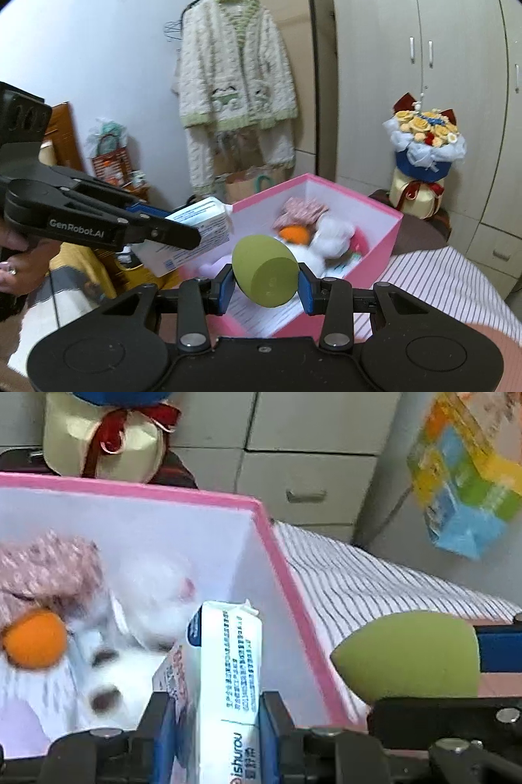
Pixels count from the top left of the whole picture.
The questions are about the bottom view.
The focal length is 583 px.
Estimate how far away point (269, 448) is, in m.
1.19
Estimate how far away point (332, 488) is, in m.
1.31
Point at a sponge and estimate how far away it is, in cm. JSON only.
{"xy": [406, 655], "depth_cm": 18.4}
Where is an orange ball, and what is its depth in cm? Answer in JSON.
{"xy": [33, 639], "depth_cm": 36.6}
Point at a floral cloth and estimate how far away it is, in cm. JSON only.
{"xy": [33, 581], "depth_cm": 36.9}
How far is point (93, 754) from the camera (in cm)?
9.6
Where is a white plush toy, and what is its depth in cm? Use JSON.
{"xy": [119, 682], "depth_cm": 31.1}
